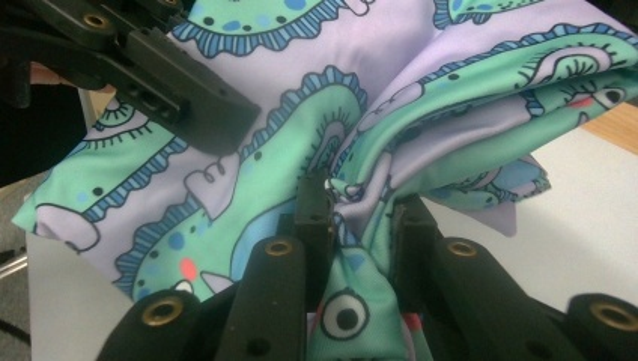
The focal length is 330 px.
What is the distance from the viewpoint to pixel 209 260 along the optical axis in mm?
85

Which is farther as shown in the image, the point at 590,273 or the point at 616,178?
the point at 616,178

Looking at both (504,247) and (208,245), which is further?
(504,247)

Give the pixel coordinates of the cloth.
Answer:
(468, 91)

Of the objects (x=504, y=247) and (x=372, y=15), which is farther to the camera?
(x=504, y=247)

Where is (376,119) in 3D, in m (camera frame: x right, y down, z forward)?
(0.016, -0.017, 0.090)

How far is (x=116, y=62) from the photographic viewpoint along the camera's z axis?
0.088 meters

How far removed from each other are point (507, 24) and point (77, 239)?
0.142m

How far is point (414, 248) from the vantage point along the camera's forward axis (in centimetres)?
7.6

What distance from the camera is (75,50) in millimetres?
83

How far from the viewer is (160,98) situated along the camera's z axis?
0.300 ft

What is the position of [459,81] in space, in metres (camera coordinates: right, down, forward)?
(0.037, -0.026, 0.086)

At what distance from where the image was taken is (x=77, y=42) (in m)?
0.084

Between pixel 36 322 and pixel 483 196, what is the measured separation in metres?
0.335

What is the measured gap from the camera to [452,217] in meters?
0.274

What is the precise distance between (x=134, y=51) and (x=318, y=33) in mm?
51

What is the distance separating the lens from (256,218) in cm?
8.5

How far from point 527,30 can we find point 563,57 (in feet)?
0.043
